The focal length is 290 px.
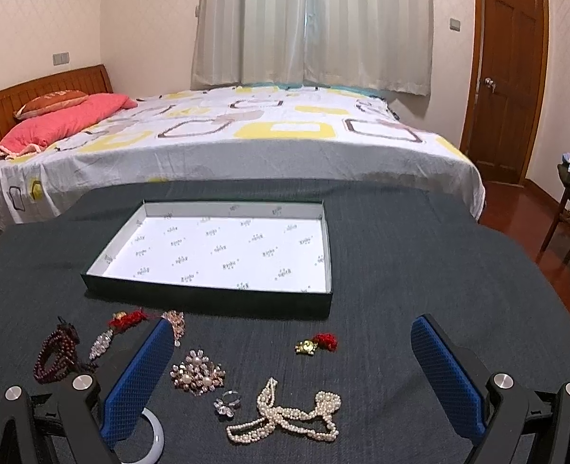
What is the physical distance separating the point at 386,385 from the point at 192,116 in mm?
1085

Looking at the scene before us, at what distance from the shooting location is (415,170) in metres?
0.64

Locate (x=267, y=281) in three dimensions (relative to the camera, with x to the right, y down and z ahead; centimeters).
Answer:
(-2.2, 6.2, 36.4)

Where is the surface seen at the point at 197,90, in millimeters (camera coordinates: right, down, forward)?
(-643, -1036, 1887)

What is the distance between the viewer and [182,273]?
1.225ft

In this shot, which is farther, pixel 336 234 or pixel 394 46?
pixel 394 46

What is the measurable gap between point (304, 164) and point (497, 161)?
2.21m

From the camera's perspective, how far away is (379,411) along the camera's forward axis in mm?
214

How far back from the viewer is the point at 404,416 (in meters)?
0.21

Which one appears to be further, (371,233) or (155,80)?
(155,80)

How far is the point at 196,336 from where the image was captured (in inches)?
11.45

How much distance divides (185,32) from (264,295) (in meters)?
2.18

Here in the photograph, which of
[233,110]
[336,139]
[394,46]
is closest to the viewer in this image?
[336,139]

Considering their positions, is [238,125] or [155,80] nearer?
[238,125]

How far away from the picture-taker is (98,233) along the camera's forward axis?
0.46 meters

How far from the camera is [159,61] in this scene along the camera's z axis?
5.899ft

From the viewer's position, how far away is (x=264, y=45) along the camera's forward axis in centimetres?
164.9

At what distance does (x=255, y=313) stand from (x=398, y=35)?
6.550 feet

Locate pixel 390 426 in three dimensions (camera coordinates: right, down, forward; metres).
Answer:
(0.091, 0.169, 0.200)

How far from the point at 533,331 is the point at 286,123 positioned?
2.522 ft

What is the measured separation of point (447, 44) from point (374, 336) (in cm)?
219.3

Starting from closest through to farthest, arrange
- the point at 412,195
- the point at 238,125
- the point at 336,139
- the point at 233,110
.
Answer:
the point at 412,195 → the point at 336,139 → the point at 238,125 → the point at 233,110

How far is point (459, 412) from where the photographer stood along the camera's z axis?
6.2 cm
